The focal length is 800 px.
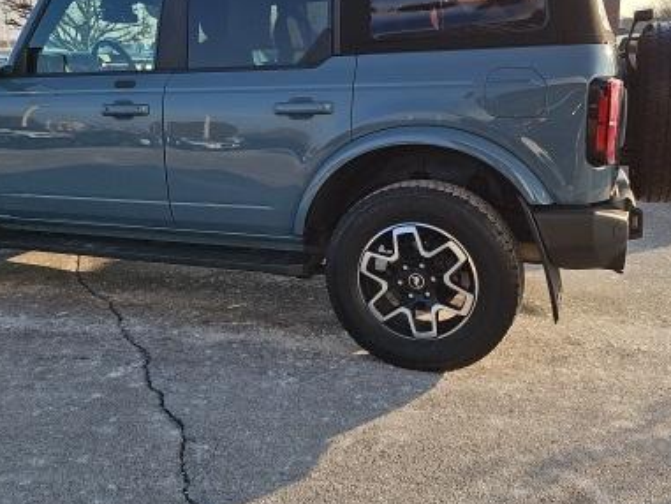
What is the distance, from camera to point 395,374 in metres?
3.61

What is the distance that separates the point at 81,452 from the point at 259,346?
3.96ft

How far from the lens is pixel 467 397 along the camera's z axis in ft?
11.1

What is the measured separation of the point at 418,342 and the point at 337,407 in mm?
535

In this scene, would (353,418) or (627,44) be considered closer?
(353,418)

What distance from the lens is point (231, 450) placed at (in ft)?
9.65

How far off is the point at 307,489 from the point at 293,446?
29 cm

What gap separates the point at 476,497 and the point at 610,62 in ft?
5.93

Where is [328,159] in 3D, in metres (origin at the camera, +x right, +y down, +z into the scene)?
(-0.03, -0.43, 3.68)

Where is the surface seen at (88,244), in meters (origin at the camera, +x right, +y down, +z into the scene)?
(-1.36, -0.04, 4.35)

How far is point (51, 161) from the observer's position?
4284mm

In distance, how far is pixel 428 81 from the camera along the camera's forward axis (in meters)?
3.46

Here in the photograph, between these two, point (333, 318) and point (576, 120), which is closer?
point (576, 120)

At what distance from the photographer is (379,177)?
3.81 m

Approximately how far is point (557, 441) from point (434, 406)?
1.65 ft

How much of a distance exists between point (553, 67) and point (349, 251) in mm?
1161

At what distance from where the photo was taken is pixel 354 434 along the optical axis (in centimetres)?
307

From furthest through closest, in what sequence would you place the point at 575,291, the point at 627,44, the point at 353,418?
the point at 575,291, the point at 627,44, the point at 353,418

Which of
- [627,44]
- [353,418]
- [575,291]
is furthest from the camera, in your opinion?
[575,291]

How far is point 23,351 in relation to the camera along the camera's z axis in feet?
12.7

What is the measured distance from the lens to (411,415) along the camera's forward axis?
10.6 ft

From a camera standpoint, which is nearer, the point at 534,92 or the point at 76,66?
the point at 534,92

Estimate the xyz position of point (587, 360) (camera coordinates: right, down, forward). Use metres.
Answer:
(1.16, 0.50, 3.82)
